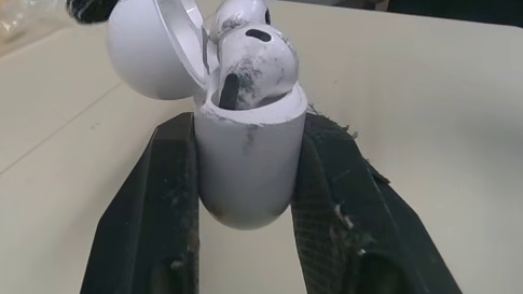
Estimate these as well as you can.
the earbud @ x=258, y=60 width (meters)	0.013
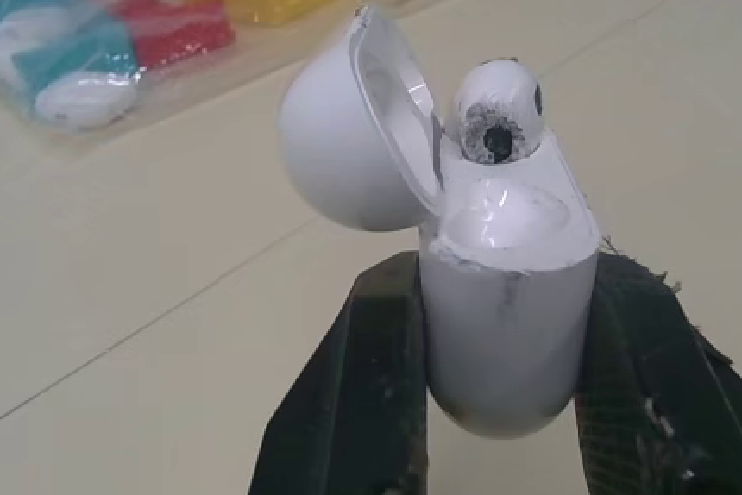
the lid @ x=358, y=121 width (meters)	0.019
